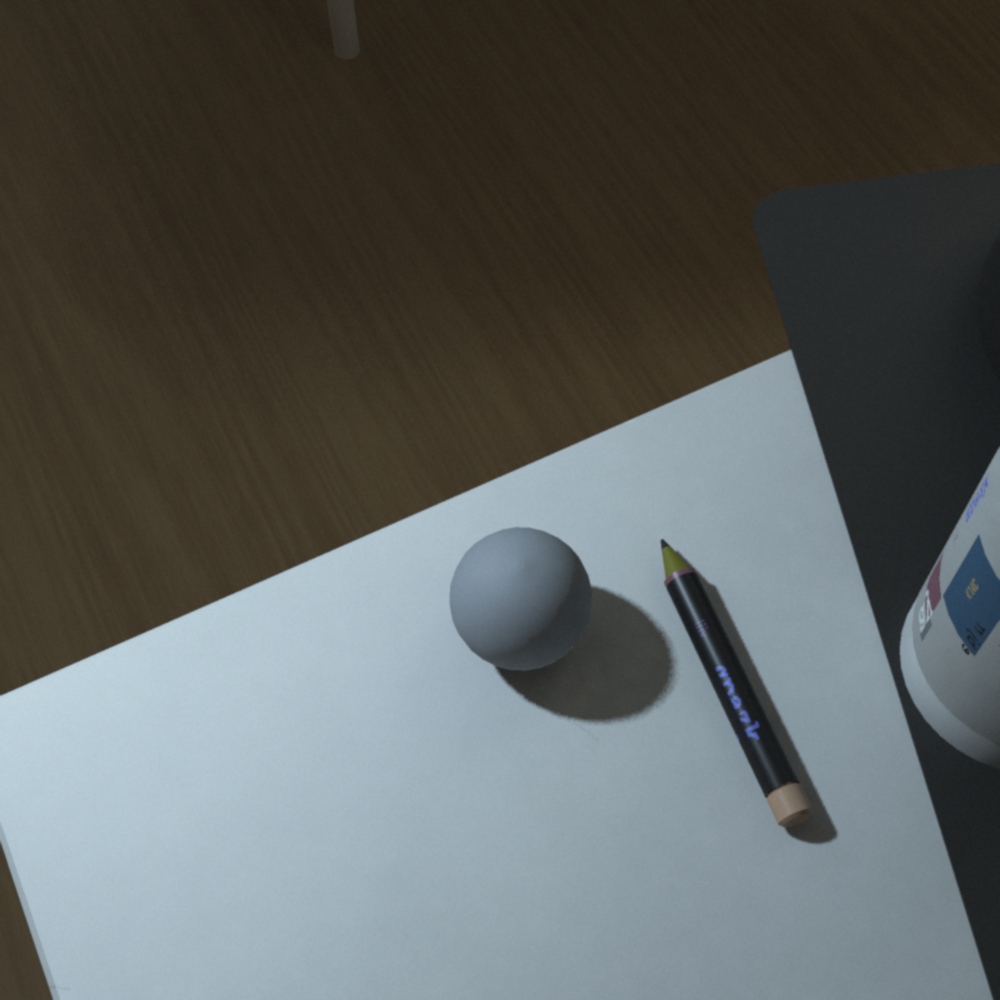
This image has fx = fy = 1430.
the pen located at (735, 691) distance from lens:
0.395 m
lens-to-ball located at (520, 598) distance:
0.379 m
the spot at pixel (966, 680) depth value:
0.368 m
